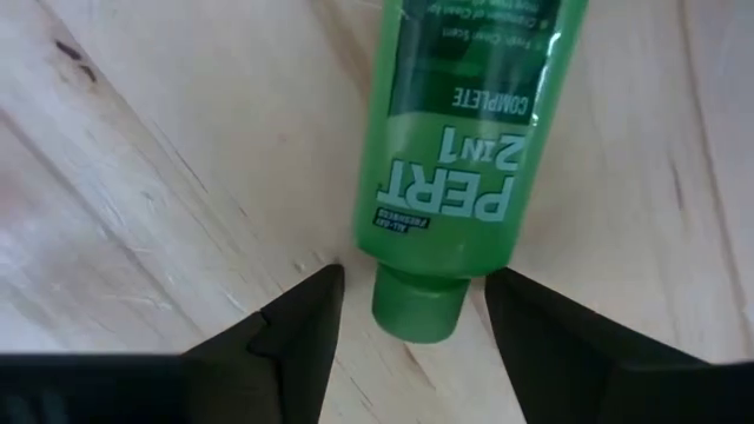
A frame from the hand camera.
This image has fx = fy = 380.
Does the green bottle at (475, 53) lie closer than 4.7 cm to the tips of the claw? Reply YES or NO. NO
